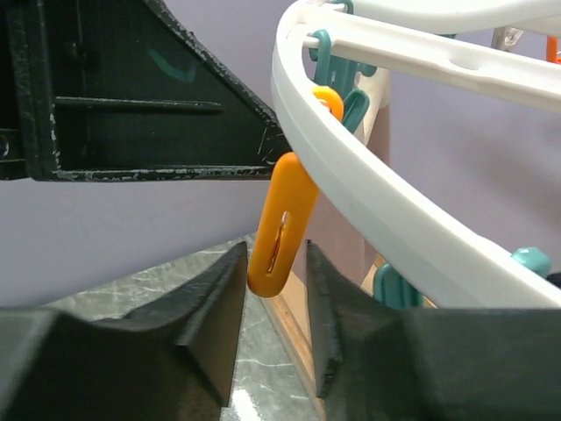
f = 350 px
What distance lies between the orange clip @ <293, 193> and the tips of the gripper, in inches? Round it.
Around 2 inches, I'd say.
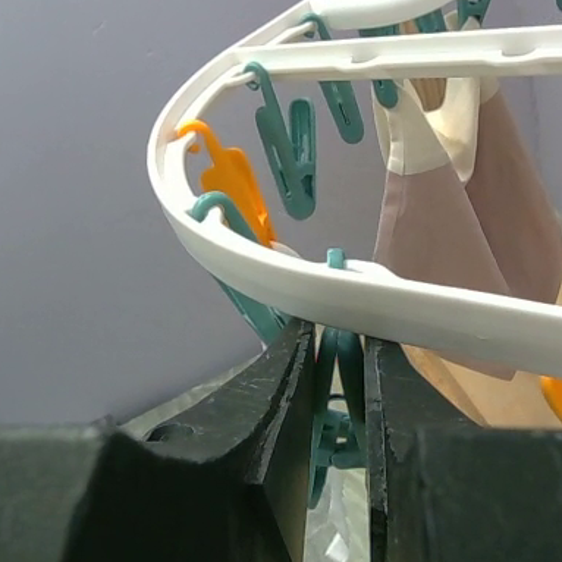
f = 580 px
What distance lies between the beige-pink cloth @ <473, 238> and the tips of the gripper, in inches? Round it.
Around 6 inches, I'd say.
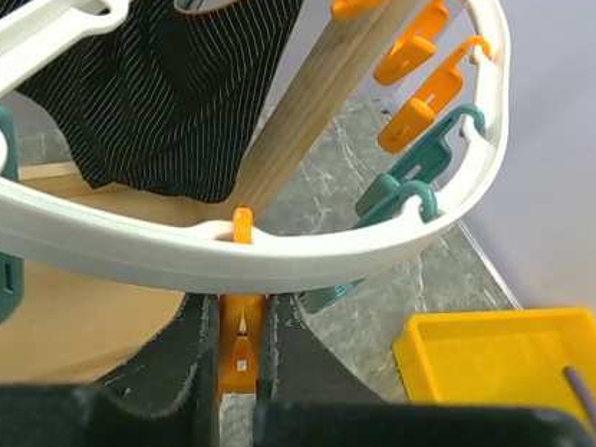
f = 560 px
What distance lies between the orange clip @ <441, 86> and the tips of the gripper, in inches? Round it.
Around 6 inches, I'd say.
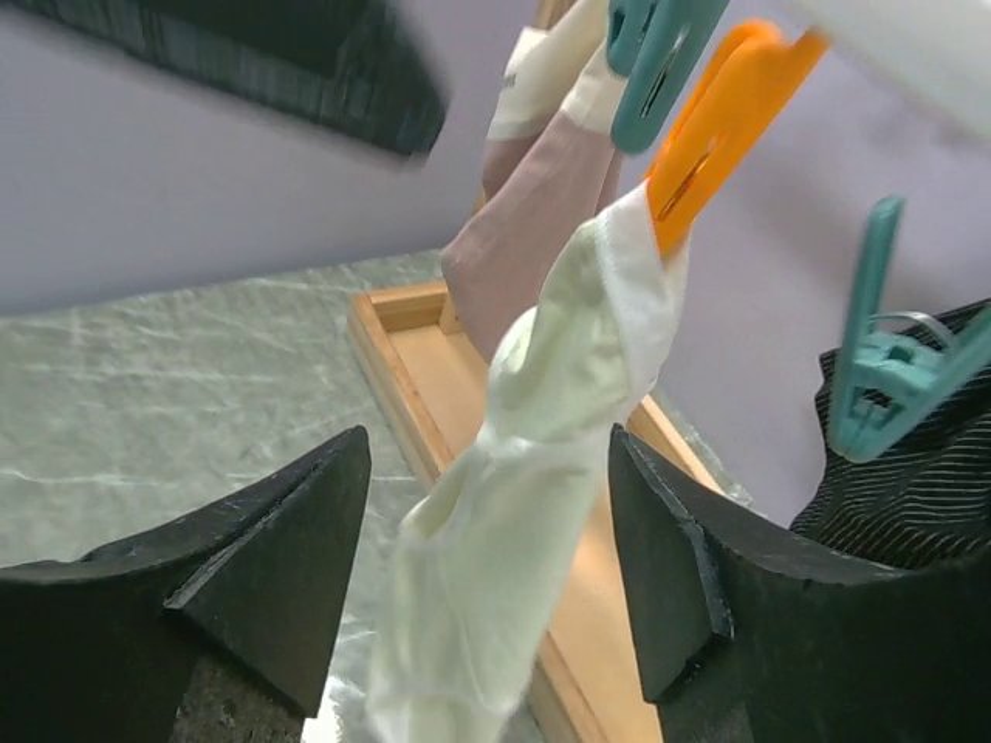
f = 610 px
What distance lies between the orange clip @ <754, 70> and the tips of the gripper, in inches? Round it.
Around 4 inches, I'd say.
